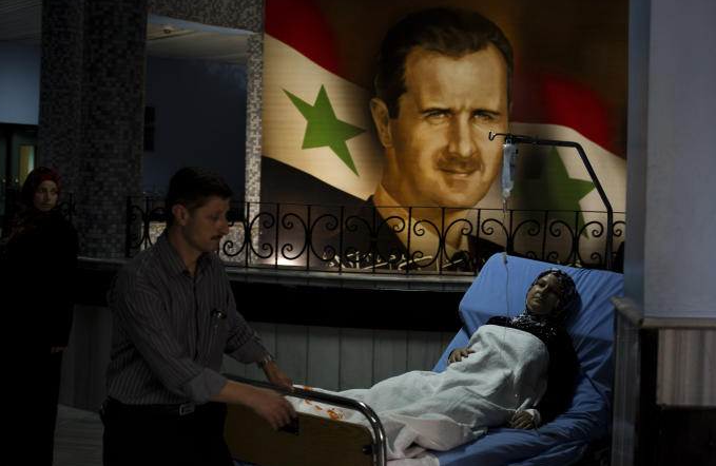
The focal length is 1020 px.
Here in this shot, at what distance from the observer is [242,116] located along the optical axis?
19.5 meters

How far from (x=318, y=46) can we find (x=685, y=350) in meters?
8.65

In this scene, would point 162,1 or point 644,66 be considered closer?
point 644,66

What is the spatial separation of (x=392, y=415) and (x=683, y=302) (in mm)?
1371

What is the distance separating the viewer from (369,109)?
10.7m

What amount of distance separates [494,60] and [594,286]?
240 inches

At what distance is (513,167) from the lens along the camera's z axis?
5.03m

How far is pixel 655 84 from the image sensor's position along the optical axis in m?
2.56

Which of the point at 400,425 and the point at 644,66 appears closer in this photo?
the point at 644,66

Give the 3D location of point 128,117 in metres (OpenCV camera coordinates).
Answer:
(-1.82, -0.91, 8.11)

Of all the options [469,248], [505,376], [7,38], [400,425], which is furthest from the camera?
[7,38]

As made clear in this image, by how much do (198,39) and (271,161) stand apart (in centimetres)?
563

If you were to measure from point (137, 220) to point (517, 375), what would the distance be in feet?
13.9

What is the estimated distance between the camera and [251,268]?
6.81 metres

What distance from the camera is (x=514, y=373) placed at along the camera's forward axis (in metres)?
4.38

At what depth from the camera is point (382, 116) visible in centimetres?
1072

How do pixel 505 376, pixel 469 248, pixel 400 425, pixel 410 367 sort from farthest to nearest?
pixel 469 248, pixel 410 367, pixel 505 376, pixel 400 425

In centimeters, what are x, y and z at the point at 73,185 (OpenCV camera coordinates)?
(-361, -61, 1301)

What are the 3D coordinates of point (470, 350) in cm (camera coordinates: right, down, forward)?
(52, 54, 470)

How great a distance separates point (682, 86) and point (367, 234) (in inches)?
320

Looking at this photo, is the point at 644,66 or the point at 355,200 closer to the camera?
the point at 644,66

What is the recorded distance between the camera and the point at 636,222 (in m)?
2.75

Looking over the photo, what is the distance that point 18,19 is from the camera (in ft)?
50.3
